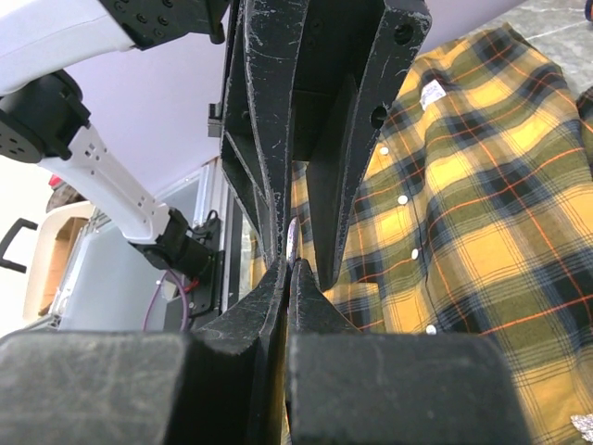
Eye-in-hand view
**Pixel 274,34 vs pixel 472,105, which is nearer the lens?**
pixel 274,34

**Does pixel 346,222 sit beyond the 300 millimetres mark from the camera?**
nope

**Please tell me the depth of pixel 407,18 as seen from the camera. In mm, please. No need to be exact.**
roughly 132 millimetres

